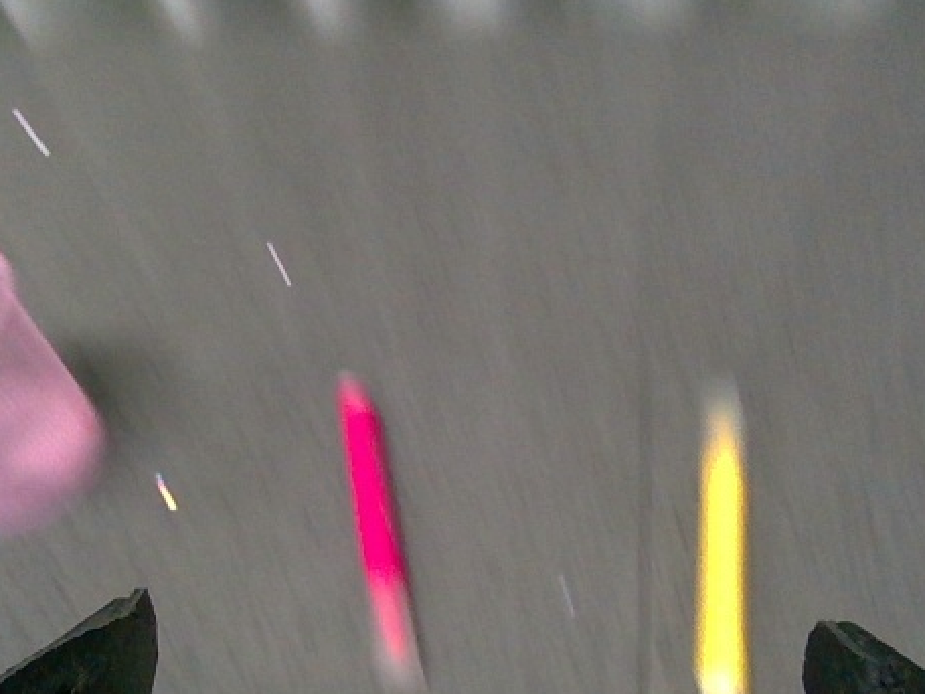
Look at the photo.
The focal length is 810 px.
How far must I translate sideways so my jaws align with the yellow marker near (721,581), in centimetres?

9.2 right

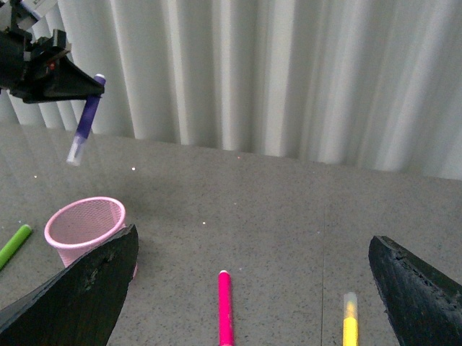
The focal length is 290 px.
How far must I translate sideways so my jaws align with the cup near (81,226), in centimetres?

20.8 left

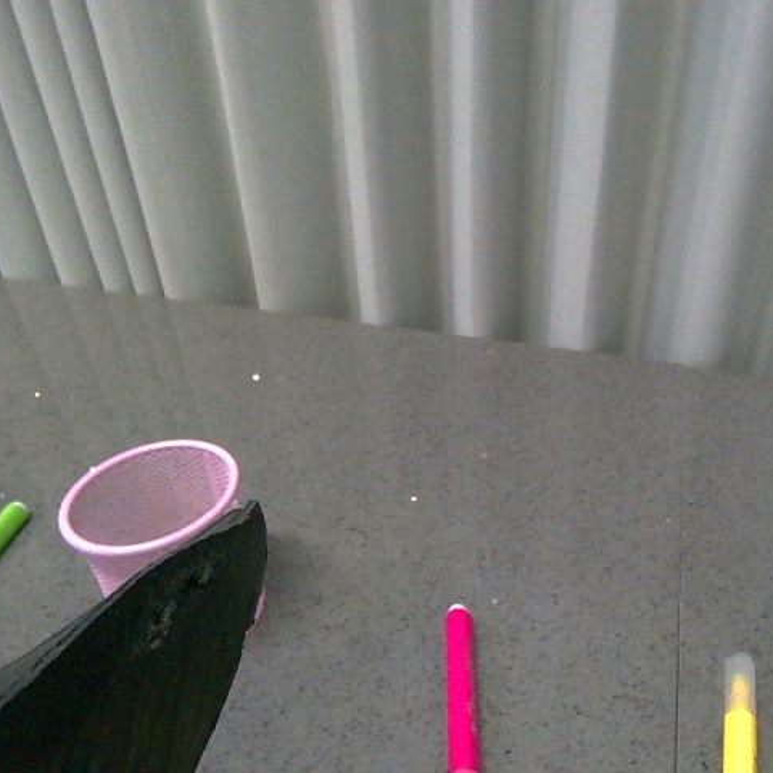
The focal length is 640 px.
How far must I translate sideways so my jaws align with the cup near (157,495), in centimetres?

19.9 left

